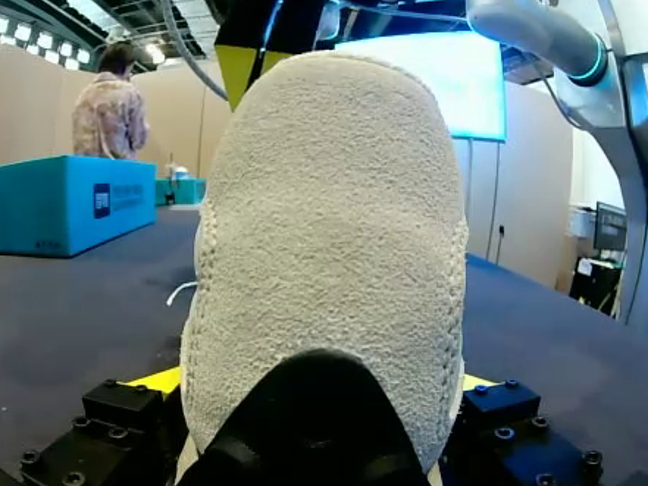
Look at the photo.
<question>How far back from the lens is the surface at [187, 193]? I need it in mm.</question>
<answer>1716 millimetres</answer>
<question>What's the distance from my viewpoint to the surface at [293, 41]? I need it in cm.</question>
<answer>12 centimetres</answer>
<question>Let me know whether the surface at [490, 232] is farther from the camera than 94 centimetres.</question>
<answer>yes</answer>
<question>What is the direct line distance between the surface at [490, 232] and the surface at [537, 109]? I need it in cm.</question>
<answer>117 centimetres</answer>
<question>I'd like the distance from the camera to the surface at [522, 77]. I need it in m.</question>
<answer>2.42 metres</answer>
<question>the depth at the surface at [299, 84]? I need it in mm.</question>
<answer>61 millimetres</answer>
